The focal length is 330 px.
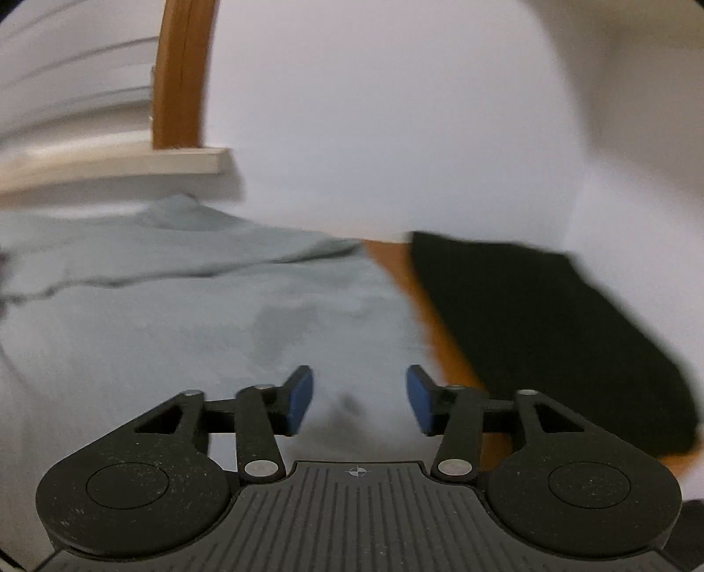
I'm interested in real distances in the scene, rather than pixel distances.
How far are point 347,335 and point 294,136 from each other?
0.27 metres

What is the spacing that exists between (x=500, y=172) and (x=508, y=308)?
0.23 m

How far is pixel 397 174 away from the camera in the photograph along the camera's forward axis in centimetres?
42.0

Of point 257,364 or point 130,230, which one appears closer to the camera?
point 257,364

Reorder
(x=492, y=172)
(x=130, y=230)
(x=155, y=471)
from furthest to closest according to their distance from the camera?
(x=492, y=172) → (x=130, y=230) → (x=155, y=471)

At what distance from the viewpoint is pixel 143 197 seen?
36.6 cm

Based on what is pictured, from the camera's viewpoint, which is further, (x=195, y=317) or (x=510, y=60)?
(x=510, y=60)

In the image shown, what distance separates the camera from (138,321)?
0.20 m

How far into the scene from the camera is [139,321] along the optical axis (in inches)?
8.07

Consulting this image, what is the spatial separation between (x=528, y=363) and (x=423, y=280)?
148 millimetres

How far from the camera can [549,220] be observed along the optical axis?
0.48 metres

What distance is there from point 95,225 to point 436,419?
1.464 ft

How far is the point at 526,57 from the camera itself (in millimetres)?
328

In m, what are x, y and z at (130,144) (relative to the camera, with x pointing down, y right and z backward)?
(-0.215, -0.325, -0.343)

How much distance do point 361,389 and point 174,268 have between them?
0.677 ft

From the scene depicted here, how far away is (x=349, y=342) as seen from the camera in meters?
0.25

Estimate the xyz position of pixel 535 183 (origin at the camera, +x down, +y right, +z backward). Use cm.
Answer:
(-17.8, 27.6, -44.3)

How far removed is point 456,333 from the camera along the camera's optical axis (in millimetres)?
279

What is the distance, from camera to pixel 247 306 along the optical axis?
259mm

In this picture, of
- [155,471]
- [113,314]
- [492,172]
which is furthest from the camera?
[492,172]

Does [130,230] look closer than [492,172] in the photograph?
Yes

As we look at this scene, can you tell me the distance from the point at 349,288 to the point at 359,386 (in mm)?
119

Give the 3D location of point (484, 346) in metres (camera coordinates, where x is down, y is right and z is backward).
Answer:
(0.043, 0.108, -0.268)
